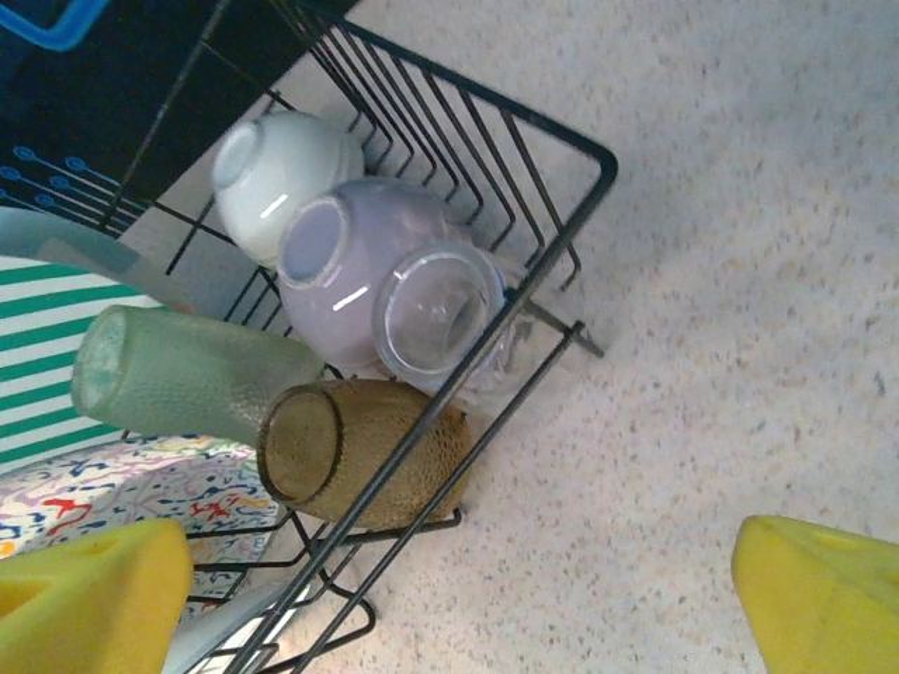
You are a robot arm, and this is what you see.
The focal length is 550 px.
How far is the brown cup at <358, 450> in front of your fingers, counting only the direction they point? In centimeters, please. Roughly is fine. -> 11
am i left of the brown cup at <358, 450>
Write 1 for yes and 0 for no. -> 0
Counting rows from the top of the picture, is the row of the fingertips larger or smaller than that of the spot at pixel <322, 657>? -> smaller
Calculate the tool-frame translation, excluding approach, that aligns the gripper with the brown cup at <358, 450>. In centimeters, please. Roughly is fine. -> 4 to the left and 6 down
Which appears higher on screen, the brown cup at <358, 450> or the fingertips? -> the brown cup at <358, 450>
